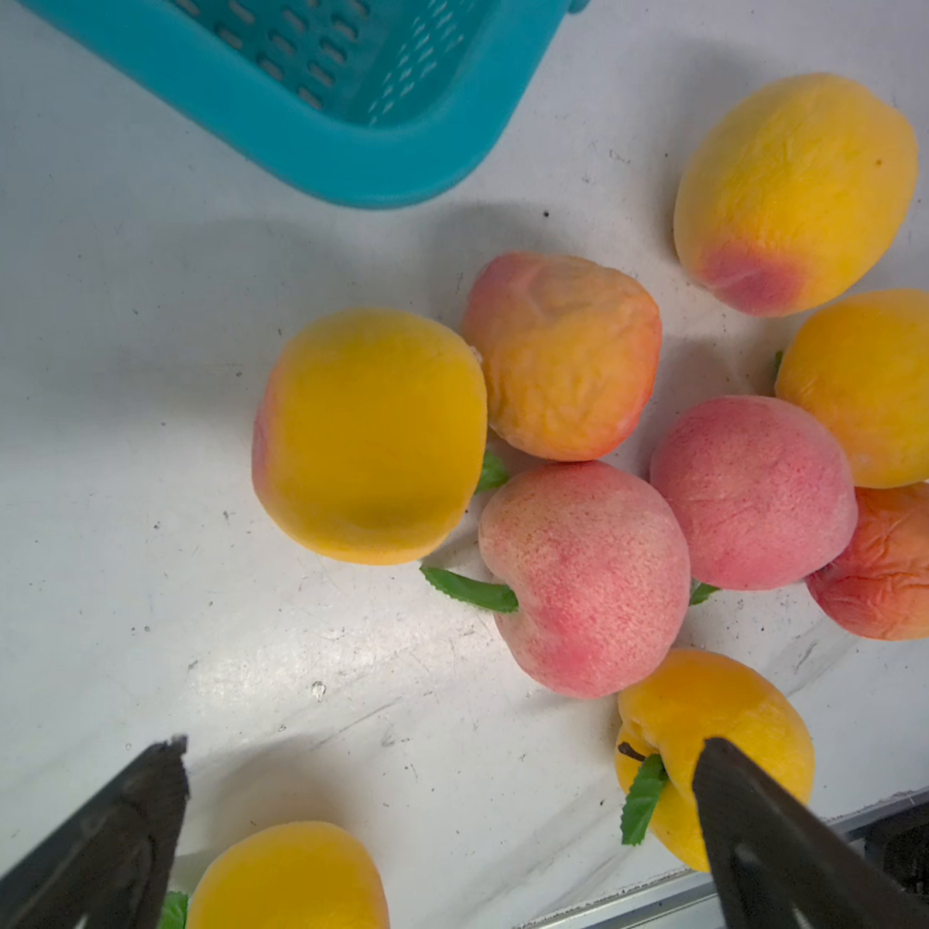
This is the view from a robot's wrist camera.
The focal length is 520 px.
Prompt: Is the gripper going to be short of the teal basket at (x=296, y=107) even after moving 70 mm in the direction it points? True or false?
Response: false

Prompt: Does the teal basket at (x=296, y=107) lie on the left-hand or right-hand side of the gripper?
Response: left

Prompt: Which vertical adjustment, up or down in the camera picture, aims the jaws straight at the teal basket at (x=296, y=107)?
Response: up

